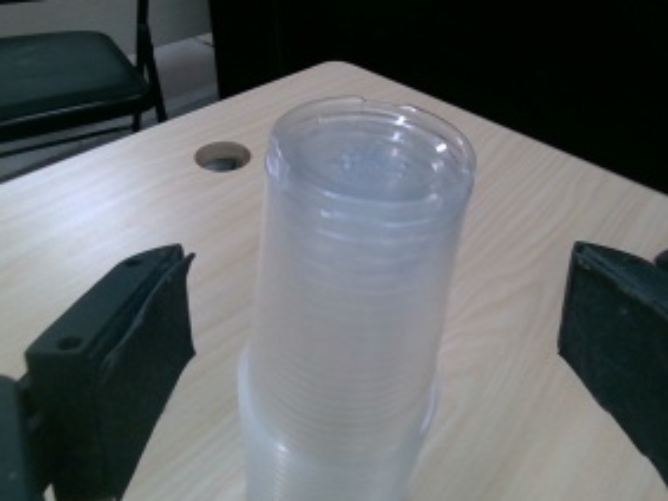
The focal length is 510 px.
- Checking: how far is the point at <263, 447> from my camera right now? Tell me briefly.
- Its depth is about 177 mm.
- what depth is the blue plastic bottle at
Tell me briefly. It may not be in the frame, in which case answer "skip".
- skip
